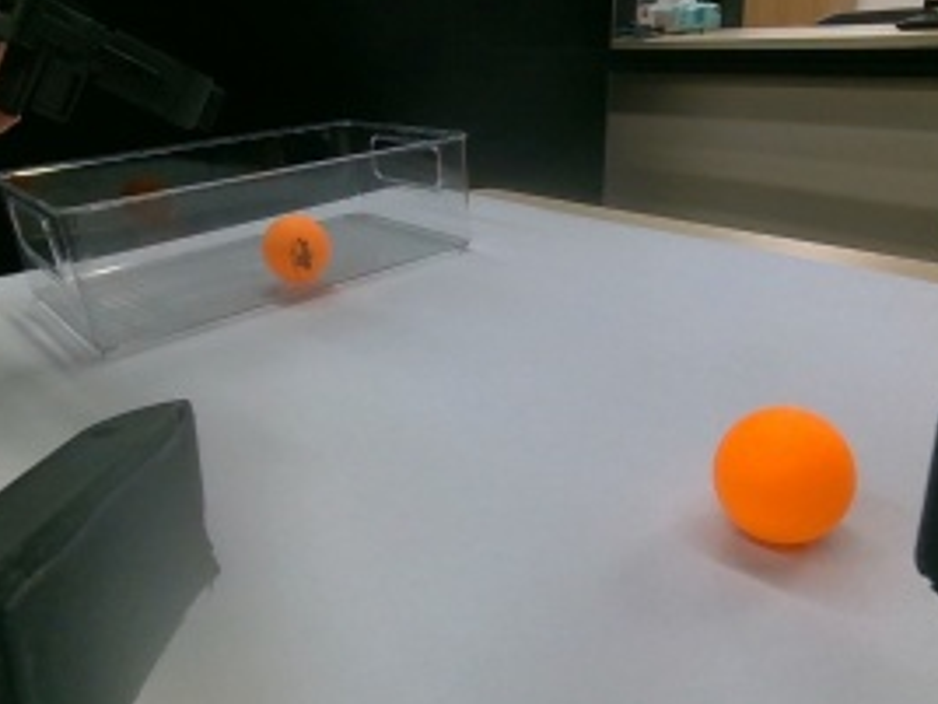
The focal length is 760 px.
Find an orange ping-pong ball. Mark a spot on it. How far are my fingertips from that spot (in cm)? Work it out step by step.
Where the fingertips would meet: at (551, 436), depth ≈ 11.2 cm
Orange ping-pong ball: at (785, 457), depth ≈ 20.9 cm
Ahead = object depth − fingertip depth = 20.9 − 11.2 = 9.7 cm
Right of the fingertips ≈ 7.2 cm
Down from the fingertips ≈ 1.3 cm
Distance = √(ahead² + right² + down²) = √(9.7² + 7.2² + 1.3²) = 12.1 cm
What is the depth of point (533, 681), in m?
0.189
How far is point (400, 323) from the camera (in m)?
0.407
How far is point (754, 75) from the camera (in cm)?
153.8
